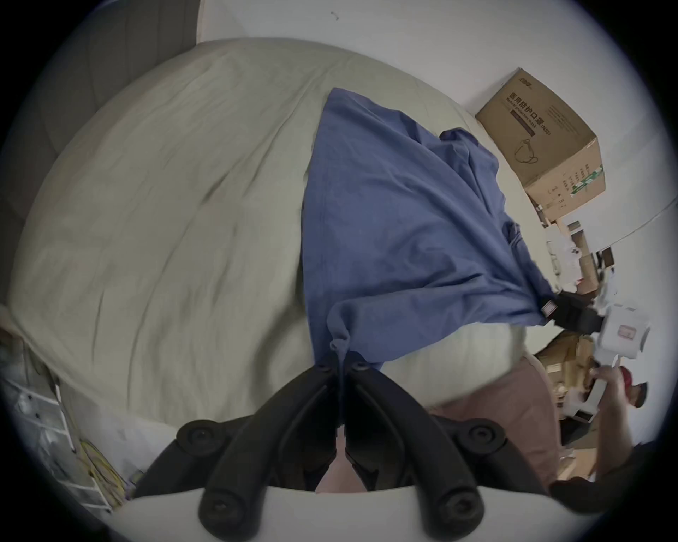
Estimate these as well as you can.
How far off is pixel [266, 153] from whoever took this picture? Report lengths in centimeters. Return JSON. Answer: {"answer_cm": 17.8}
Checking: how far is pixel [266, 153] from pixel [264, 285]? Report lengths in centimeters. Return JSON. Answer: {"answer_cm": 14.1}
At what distance from the camera does pixel [321, 307] appear? Report lengths in centimeters. Return JSON. Answer: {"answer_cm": 15.1}
How far apart, point to point, are pixel [362, 320] and pixel [261, 359]? Report lengths in centimeters. Return JSON. Answer: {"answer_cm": 8.1}
What distance separates pixel [307, 291] from pixel [321, 307]? Report lengths in centimeters. Return JSON. Answer: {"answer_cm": 1.6}
Going by depth from the camera, is pixel [261, 359] the nearer one relative to pixel [307, 291]? Return JSON. Answer: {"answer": true}
Which object lies further away from the lens, pixel [494, 160] or pixel [264, 285]? Return JSON. Answer: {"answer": "pixel [494, 160]"}
I need to know: is pixel [362, 320] over 7.2 cm from the camera? Return JSON. Answer: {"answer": true}
